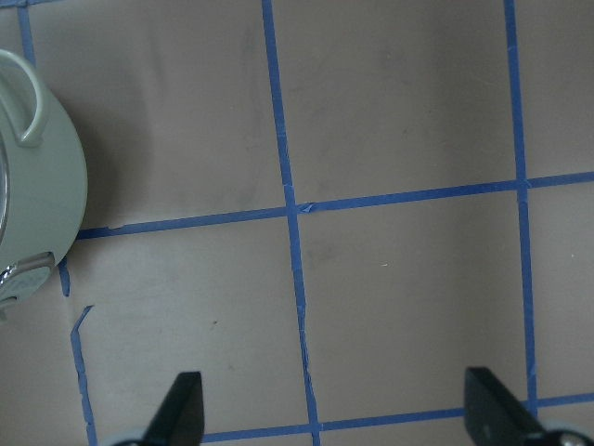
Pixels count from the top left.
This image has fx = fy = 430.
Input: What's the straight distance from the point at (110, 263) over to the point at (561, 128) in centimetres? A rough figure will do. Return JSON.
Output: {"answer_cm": 48}
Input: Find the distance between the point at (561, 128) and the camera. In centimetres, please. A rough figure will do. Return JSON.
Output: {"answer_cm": 43}
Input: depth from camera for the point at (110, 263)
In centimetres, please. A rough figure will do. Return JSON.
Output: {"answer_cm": 45}
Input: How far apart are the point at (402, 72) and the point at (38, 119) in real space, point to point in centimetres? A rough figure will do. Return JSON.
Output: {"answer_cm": 32}
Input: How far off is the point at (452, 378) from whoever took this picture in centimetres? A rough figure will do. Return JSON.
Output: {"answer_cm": 47}
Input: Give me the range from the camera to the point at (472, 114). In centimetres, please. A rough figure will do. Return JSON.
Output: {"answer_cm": 43}
